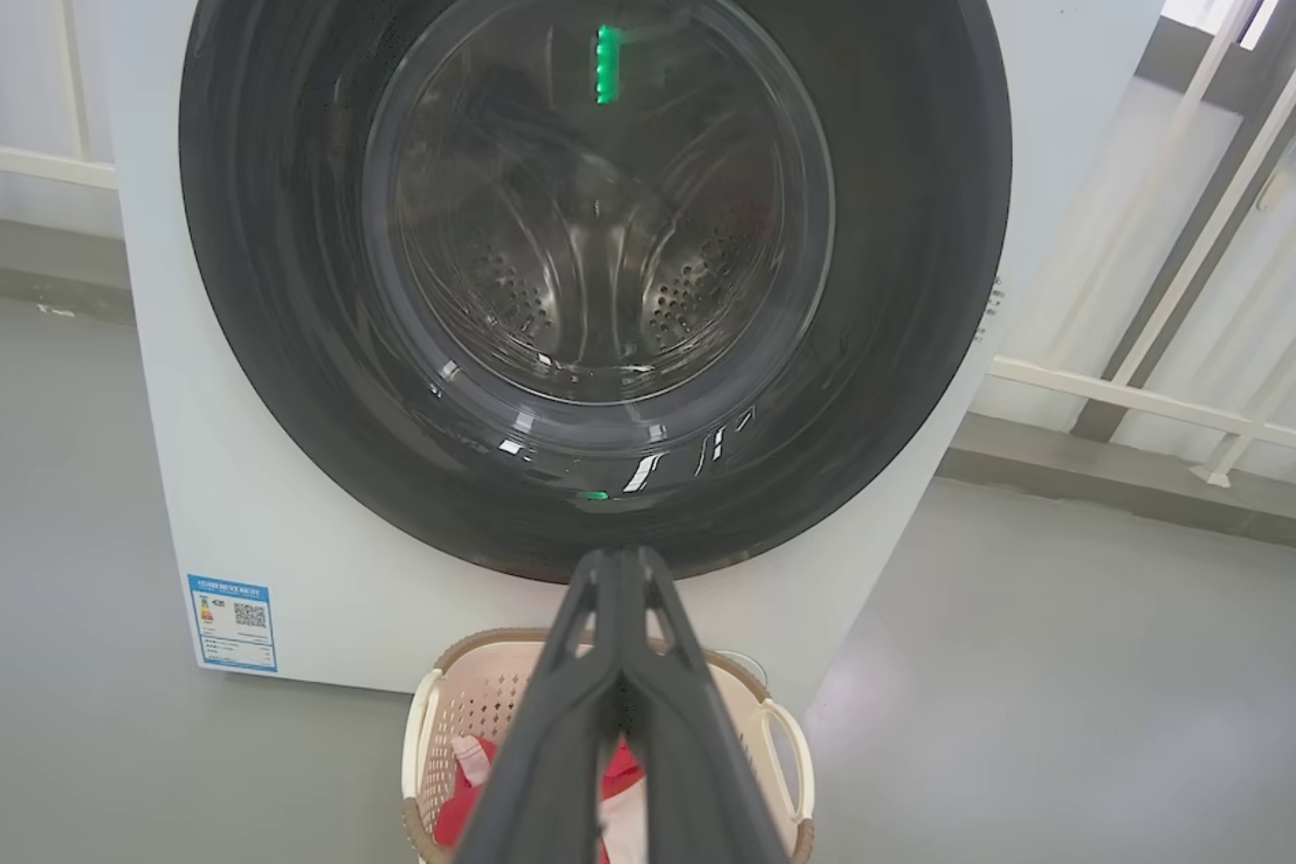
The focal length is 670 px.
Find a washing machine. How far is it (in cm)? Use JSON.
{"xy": [592, 238], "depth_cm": 45.0}
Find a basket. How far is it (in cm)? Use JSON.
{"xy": [470, 690], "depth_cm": 54.6}
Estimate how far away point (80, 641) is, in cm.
61.3
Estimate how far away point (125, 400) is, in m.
0.958
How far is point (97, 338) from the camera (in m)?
1.072
